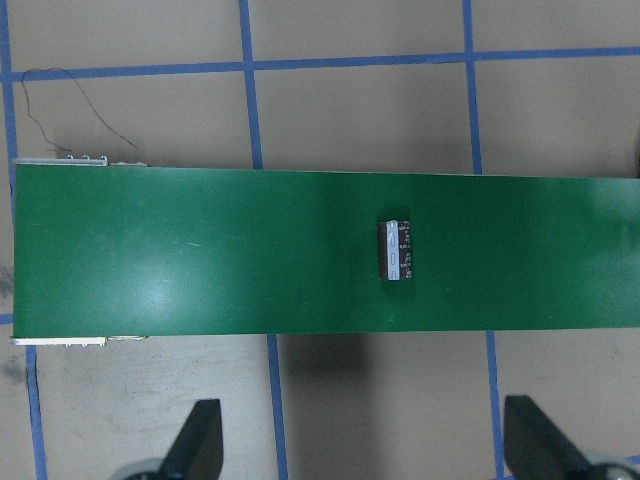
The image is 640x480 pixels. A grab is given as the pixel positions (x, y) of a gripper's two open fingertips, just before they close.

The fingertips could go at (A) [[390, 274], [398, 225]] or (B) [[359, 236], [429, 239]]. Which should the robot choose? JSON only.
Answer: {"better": "B", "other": "too_narrow"}

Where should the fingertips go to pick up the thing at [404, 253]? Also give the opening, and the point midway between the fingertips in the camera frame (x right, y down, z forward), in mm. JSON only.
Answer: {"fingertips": [[370, 250], [419, 249]], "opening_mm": 48, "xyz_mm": [67, 10, 438]}

